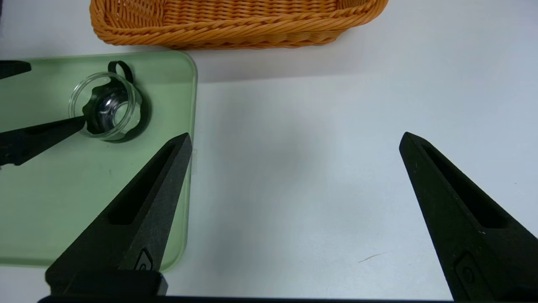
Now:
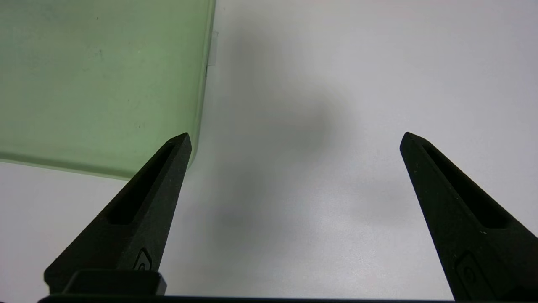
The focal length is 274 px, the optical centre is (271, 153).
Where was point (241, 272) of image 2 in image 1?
out of view
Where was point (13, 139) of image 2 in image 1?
[39, 246]
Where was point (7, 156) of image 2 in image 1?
[34, 261]
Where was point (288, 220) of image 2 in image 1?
[263, 292]
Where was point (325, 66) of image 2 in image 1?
[278, 166]
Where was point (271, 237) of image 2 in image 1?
out of view
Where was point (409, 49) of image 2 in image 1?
[338, 147]
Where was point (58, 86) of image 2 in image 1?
[77, 199]
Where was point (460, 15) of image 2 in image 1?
[370, 120]
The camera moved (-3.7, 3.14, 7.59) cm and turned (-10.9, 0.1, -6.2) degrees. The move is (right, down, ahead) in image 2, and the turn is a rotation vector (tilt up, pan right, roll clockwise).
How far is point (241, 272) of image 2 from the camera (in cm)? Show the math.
Same point in image 1: out of view, so can't triangulate
Depth by eye: about 24.3 cm
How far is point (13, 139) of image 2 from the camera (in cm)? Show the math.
Same point in image 1: (39, 246)
Lens distortion: small
Corrected for the turn = (39, 246) rotated by (10.9, -0.1, 6.2) degrees = (41, 167)
Shift in x = 41 - 13 = 28 px
Pixels from centre = 41 - 271 = -230 px
Depth = (focal length * move right - pixels from centre * move ahead) / shift = (274 * (-3.7) - (-230) * 7.59) / 28 = (-1013.8 - (-1745.7)) / 28 = 731.9 / 28 = 26.1 cm
